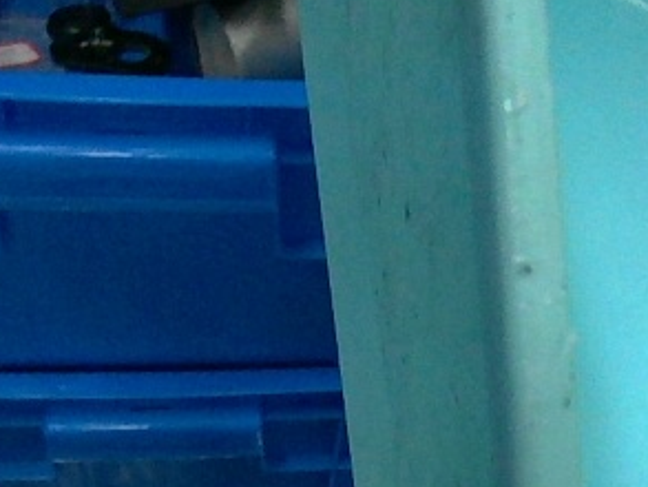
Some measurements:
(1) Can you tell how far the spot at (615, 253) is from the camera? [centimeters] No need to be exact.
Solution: 17 centimeters
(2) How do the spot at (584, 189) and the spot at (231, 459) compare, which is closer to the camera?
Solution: The spot at (584, 189)
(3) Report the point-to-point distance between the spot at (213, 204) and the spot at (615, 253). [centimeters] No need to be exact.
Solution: 19 centimeters
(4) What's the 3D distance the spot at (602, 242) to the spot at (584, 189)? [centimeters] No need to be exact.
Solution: 1 centimeter
